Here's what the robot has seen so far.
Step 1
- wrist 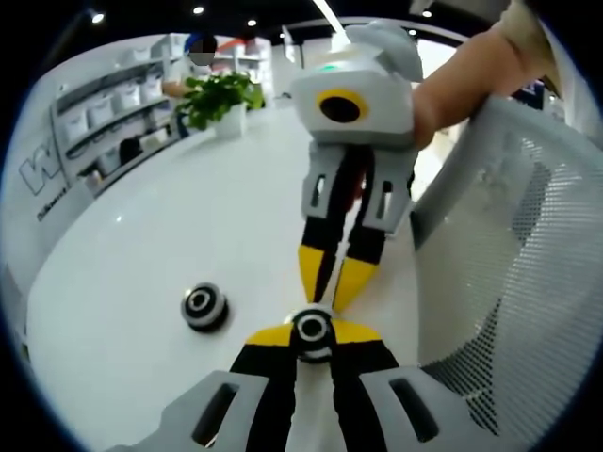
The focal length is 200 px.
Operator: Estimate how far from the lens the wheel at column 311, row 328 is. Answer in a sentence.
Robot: The distance from the camera to the wheel at column 311, row 328 comes out to 123mm.
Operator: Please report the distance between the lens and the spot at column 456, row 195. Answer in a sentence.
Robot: The distance from the camera to the spot at column 456, row 195 is 183mm.
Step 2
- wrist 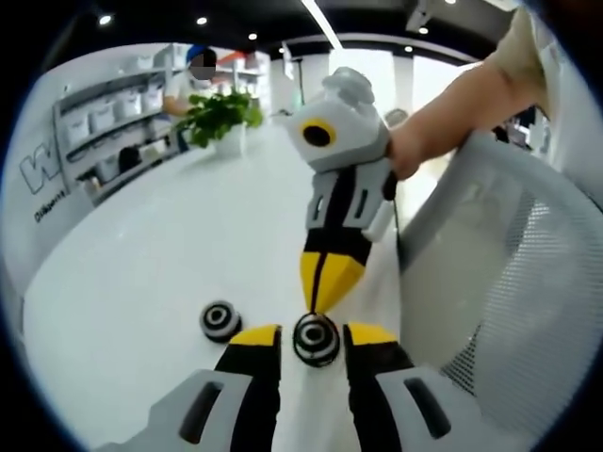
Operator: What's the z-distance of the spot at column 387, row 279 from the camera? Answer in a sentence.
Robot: The distance from the camera to the spot at column 387, row 279 comes out to 220mm.
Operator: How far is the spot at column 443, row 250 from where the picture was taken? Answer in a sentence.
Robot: Along the camera's viewing axis, the spot at column 443, row 250 is 224mm out.
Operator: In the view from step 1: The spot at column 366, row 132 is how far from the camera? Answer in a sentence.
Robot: The photo places the spot at column 366, row 132 at a depth of 111mm.
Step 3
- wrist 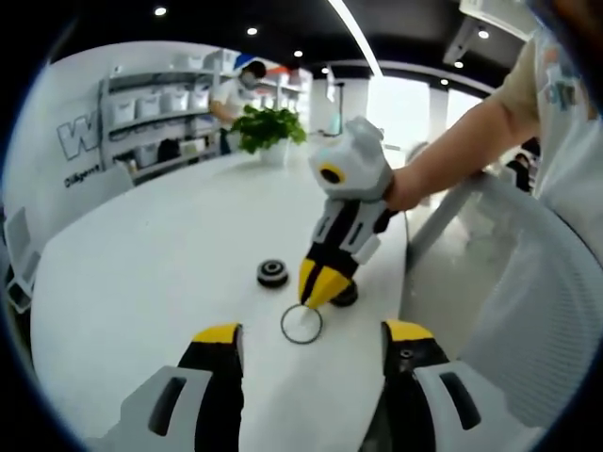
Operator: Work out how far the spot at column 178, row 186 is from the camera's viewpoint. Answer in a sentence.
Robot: In camera coordinates, the spot at column 178, row 186 has a depth of 671mm.
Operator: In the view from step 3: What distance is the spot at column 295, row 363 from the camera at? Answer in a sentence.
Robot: The spot at column 295, row 363 appears at a camera distance of 167mm.
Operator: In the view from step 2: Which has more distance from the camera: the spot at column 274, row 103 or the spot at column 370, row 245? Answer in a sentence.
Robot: Seen from the camera, of the spot at column 370, row 245 and the spot at column 274, row 103 the further one is the spot at column 274, row 103.
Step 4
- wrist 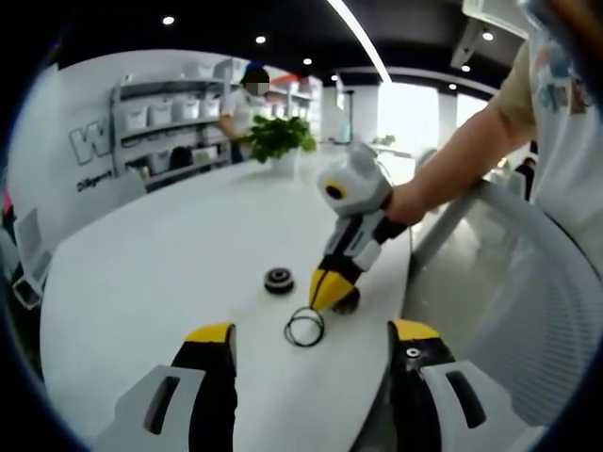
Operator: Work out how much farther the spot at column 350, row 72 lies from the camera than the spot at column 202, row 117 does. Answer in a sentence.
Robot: Seen from the camera, the spot at column 350, row 72 lies further off than the spot at column 202, row 117 by about 2204mm.
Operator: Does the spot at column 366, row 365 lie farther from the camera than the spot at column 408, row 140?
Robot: No.
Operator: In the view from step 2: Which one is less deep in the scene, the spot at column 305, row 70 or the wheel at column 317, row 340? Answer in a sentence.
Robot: Of the spot at column 305, row 70 and the wheel at column 317, row 340, the one in front from the camera's view is the wheel at column 317, row 340.
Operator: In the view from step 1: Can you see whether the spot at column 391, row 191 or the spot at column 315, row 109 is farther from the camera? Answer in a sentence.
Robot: For the spot at column 391, row 191 versus the spot at column 315, row 109, the deeper object is the spot at column 391, row 191.
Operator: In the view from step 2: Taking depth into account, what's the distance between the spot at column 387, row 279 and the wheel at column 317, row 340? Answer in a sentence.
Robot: Going straight from the spot at column 387, row 279 to the wheel at column 317, row 340 covers 117mm.
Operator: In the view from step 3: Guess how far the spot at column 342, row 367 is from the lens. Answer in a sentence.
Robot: Measured from the camera, the spot at column 342, row 367 is 163mm away.
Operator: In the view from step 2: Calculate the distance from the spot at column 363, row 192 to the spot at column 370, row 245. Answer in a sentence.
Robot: Measured in 3D, the distance from the spot at column 363, row 192 to the spot at column 370, row 245 is 42mm.
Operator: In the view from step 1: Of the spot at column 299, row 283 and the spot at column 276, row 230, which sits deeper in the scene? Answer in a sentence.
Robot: Out of the spot at column 299, row 283 and the spot at column 276, row 230, the one further from the camera is the spot at column 276, row 230.
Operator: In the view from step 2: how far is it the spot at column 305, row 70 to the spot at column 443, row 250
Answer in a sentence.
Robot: The direct distance between the spot at column 305, row 70 and the spot at column 443, row 250 works out to 5543mm.
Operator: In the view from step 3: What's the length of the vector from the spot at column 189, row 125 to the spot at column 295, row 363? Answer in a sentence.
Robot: The 3D distance between the spot at column 189, row 125 and the spot at column 295, row 363 comes to 3074mm.
